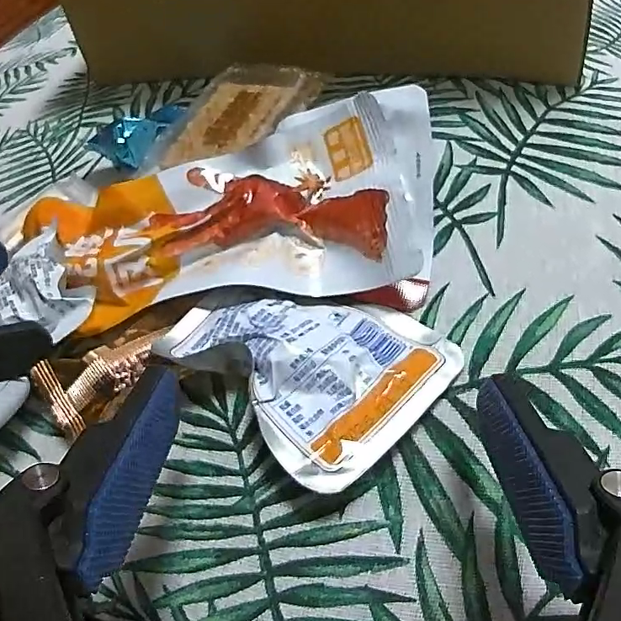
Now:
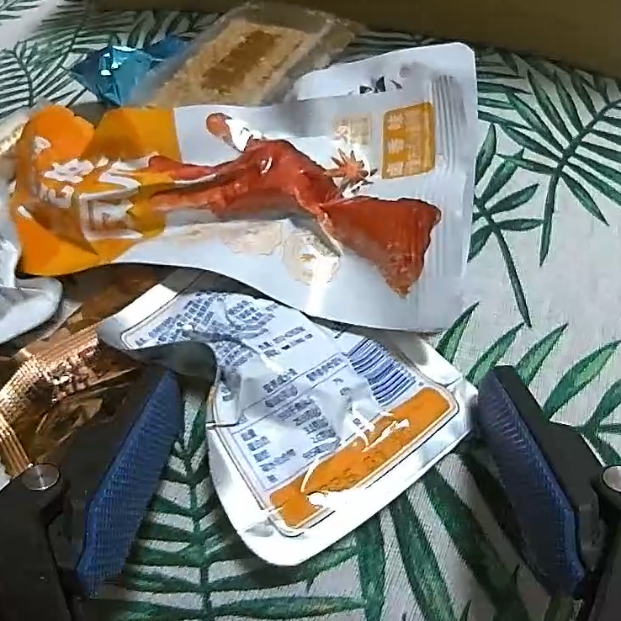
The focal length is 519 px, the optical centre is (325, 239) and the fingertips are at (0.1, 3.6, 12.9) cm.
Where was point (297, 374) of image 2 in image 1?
[313, 351]
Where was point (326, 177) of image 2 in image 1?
[295, 193]
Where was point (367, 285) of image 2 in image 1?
[349, 261]
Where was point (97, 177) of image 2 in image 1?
[112, 244]
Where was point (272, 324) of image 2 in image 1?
[286, 321]
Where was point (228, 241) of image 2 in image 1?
[236, 261]
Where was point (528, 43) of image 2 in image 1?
[474, 66]
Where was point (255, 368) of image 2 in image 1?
[280, 353]
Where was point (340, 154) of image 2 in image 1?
[300, 173]
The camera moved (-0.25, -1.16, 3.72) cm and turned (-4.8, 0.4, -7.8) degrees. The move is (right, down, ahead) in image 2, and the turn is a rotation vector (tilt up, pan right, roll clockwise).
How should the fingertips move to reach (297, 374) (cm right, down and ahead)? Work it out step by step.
In image 1: (313, 351)
Lens distortion: small
Without the rotation = (313, 351) rotated by (4.8, -0.4, 7.8) degrees = (298, 304)
Shift in y = 304 - 374 = -70 px
Pixels from centre = 304 - 239 = 65 px
Depth = (focal length * move down - pixels from centre * move ahead) / shift = (519 * (-1.16) - 65 * 3.72) / (-70) = (-602.04 - 241.8) / (-70) = -843.84 / (-70) = 12.1 cm
Right of the camera = (x - centre x) * depth / focal length = (297 - 325) * 12.1 / 519 = -0.7 cm
Down from the camera = (y - centre y) * depth / focal length = (374 - 239) * 12.1 / 519 = 3.1 cm
From the fingertips = (right, down, depth) - fingertips = (-0.7, 3.1, 12.1) - (0.1, 3.6, 12.9) = (-0.8, -0.5, -0.8) cm
Would closing now pinch that exact spot? yes
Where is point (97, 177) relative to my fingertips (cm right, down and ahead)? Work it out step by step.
In image 1: (112, 244)
Lens distortion: too large to triangulate
Estimated depth ≈ 13.5 cm
Right of the camera ≈ -6.4 cm
Down from the camera ≈ -1.7 cm
From the fingertips = (right, down, depth) - fingertips = (-6.4, -1.7, 13.5) - (0.1, 3.6, 12.9) = (-6.5, -5.3, 0.6) cm
Would closing now pinch that exact spot? no
